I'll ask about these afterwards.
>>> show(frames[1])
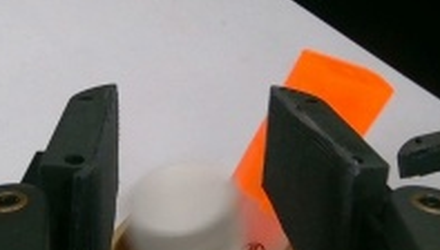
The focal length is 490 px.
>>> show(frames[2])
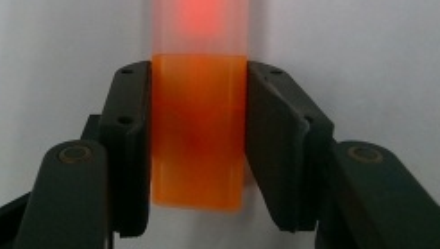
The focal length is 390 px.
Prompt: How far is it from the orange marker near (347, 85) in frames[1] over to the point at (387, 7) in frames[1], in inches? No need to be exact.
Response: The orange marker near (347, 85) in frames[1] and the point at (387, 7) in frames[1] sit about 23 inches from each other.

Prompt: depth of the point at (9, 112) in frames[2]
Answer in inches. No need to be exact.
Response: Judging by eye, the point at (9, 112) in frames[2] is 5 inches from the camera.

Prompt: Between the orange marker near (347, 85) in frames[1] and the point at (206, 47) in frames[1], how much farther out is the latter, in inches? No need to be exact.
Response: The depth of the point at (206, 47) in frames[1] exceeds that of the orange marker near (347, 85) in frames[1] by 10 inches.

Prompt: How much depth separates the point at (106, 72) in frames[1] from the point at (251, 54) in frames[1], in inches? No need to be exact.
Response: Compared with the point at (106, 72) in frames[1], the point at (251, 54) in frames[1] is farther from the lens by 4 inches.

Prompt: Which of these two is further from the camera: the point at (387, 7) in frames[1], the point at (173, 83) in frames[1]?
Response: Comparing the point at (173, 83) in frames[1] and the point at (387, 7) in frames[1], the more distant object is the point at (387, 7) in frames[1].

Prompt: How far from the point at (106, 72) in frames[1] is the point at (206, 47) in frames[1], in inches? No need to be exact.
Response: As the crow flies, the point at (206, 47) in frames[1] to the point at (106, 72) in frames[1] is 4 inches.

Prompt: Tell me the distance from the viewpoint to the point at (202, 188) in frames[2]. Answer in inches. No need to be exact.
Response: Judging by eye, the point at (202, 188) in frames[2] is 4 inches from the camera.

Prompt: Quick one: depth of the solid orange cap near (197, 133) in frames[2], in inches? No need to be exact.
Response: In camera coordinates, the solid orange cap near (197, 133) in frames[2] has a depth of 4 inches.

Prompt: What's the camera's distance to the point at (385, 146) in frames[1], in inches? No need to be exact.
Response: The point at (385, 146) in frames[1] has a depth from the camera of 15 inches.

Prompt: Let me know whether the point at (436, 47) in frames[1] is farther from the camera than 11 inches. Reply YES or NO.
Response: YES

